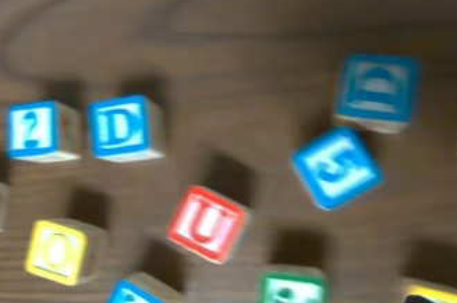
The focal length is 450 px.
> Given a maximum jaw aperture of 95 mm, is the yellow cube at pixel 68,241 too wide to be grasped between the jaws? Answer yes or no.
no
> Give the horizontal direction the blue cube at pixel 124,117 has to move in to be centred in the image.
right
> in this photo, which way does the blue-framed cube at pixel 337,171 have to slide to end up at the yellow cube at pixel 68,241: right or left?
left
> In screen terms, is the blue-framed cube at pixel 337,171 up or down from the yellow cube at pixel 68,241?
up
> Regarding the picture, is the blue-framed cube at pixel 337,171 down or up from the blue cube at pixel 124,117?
down
